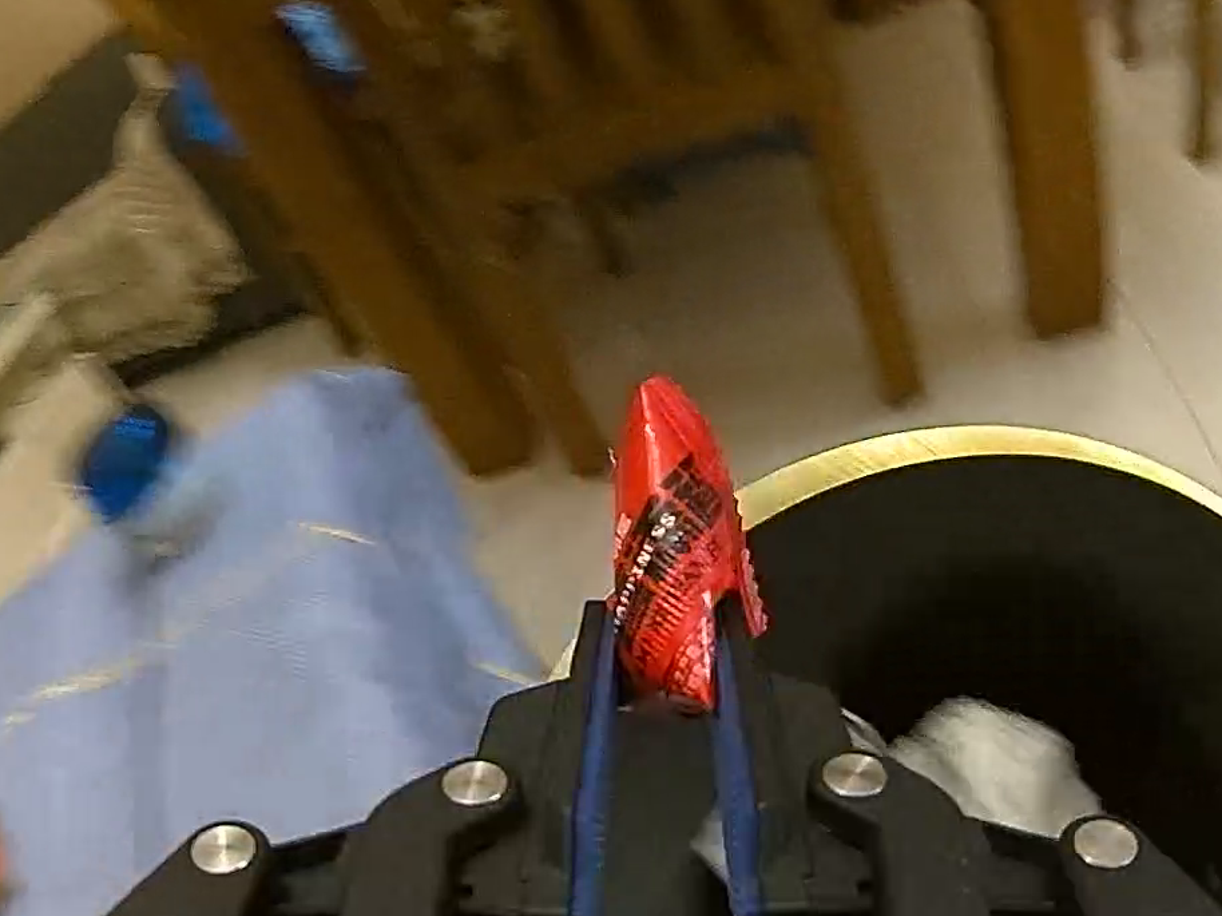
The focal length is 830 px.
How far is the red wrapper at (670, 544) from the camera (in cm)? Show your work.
True size ≈ 2.1 cm
Edge pixels: (611, 557), (743, 529)
Size in pixels = √((743 - 611)² + (557 - 529)²) = 135 px
Depth = focal length · true size / size in pixels = 830 · 2.1 / 135 = 12.9 cm
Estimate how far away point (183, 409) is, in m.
1.562
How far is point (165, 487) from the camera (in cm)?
32.7
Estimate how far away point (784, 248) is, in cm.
116.4
